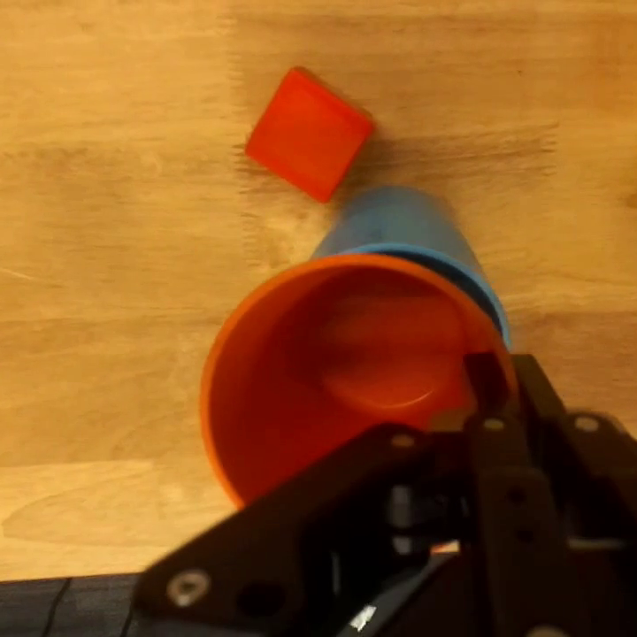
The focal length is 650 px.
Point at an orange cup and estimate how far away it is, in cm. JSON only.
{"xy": [345, 341], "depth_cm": 22.5}
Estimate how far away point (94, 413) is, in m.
0.32
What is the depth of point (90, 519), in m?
0.34
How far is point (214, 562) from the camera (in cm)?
8.9
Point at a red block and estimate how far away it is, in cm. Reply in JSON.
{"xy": [310, 135], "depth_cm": 24.4}
